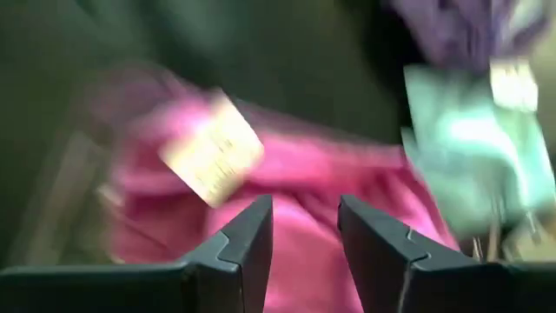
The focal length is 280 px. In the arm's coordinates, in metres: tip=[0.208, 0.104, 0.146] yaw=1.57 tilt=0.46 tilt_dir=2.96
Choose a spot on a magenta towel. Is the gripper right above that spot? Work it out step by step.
Magenta towel: pixel (315, 175)
Going straight down, the gripper lands at: (279, 191)
Gap right in the image: about 0.019 m
Gap up in the image: about 0.013 m
Image right, in the arm's axes = (cos(yaw), sin(yaw)) = (cos(1.57), sin(1.57)) = (0.001, 1.000)
Image up, in the arm's axes = (-sin(yaw), cos(yaw)) = (-1.000, 0.001)
Move = gap right * image right + gap up * image up = 0.019 * (0.001, 1.000) + 0.013 * (-1.000, 0.001) = (-0.013, 0.019) m
New position = tip + move = (0.208, 0.104) + (-0.013, 0.019) = (0.195, 0.123) m
Distance to move = sqrt((-0.013)^2 + 0.019^2) = 0.023 m
Lined up (within 0.02 m)? 0.023 >= 0.02, so no
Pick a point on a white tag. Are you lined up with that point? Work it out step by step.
White tag: pixel (514, 86)
Going straight down, the gripper lands at: (279, 191)
Gap right in the image: about 0.191 m
Gap up in the image: about 0.087 m
Image right, in the arm's axes = (cos(yaw), sin(yaw)) = (cos(1.57), sin(1.57)) = (0.001, 1.000)
Image up, in the arm's axes = (-sin(yaw), cos(yaw)) = (-1.000, 0.001)
Move = gap right * image right + gap up * image up = 0.191 * (0.001, 1.000) + 0.087 * (-1.000, 0.001) = (-0.087, 0.191) m
New position = tip + move = (0.208, 0.104) + (-0.087, 0.191) = (0.121, 0.295) m
Distance to move = sqrt((-0.087)^2 + 0.191^2) = 0.210 m
Lined up (within 0.02 m)? 0.210 >= 0.02, so no
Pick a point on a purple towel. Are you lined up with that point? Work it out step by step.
Purple towel: pixel (470, 31)
Going straight down, the gripper lands at: (279, 191)
Gap right in the image: about 0.161 m
Gap up in the image: about 0.137 m
Image right, in the arm's axes = (cos(yaw), sin(yaw)) = (cos(1.57), sin(1.57)) = (0.001, 1.000)
Image up, in the arm's axes = (-sin(yaw), cos(yaw)) = (-1.000, 0.001)
Move = gap right * image right + gap up * image up = 0.161 * (0.001, 1.000) + 0.137 * (-1.000, 0.001) = (-0.137, 0.161) m
New position = tip + move = (0.208, 0.104) + (-0.137, 0.161) = (0.071, 0.265) m
Distance to move = sqrt((-0.137)^2 + 0.161^2) = 0.211 m
Lined up (within 0.02 m)? 0.211 >= 0.02, so no
